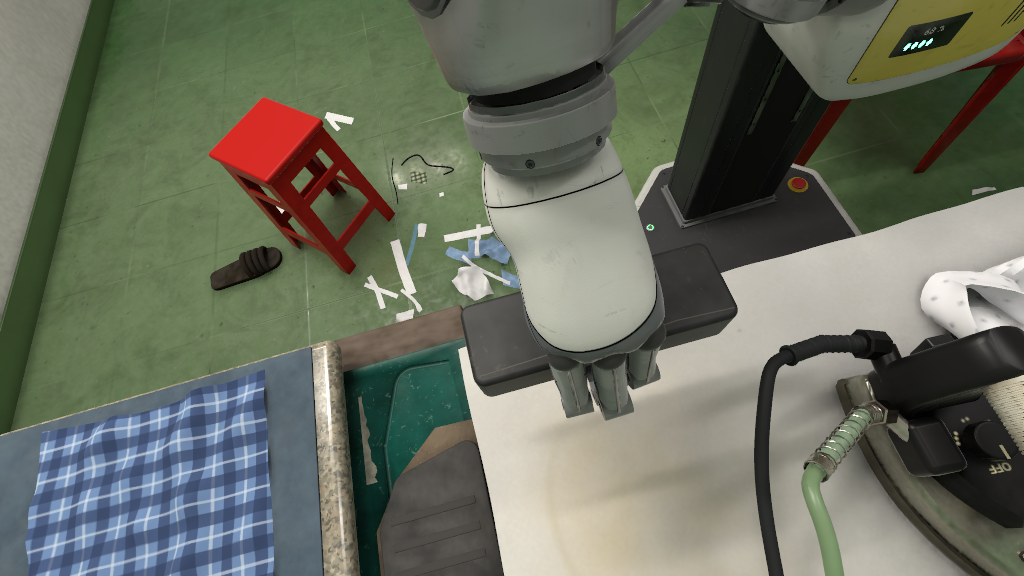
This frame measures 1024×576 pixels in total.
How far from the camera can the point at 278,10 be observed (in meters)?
2.254

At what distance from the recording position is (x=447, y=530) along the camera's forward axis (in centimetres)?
47.3

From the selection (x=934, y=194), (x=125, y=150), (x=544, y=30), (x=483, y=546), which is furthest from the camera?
(x=125, y=150)

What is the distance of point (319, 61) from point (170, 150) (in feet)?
2.392

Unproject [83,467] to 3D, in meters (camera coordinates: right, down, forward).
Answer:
(-0.477, 0.200, 0.511)

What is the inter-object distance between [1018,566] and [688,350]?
0.919 ft

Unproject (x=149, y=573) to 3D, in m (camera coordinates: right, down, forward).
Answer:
(-0.362, 0.285, 0.458)

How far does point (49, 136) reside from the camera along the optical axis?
1897 mm

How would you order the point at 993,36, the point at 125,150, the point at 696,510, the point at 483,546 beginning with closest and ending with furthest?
the point at 696,510, the point at 483,546, the point at 993,36, the point at 125,150

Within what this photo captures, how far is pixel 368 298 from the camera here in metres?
1.492

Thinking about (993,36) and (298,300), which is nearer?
(993,36)

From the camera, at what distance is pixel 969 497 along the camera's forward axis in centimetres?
35.8

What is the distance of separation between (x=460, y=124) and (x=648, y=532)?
5.332ft

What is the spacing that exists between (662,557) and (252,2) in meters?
2.921

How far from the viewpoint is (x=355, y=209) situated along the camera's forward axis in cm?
165.7

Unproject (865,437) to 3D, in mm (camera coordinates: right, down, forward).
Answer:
(323, 137, 419)

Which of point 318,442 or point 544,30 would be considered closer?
point 544,30

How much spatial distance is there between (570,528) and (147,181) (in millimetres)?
2200

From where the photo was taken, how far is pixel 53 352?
156.7 cm

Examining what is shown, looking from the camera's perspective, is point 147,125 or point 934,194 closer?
point 934,194

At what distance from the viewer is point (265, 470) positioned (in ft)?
1.591

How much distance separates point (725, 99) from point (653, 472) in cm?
67.9

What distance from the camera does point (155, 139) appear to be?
1.967 metres
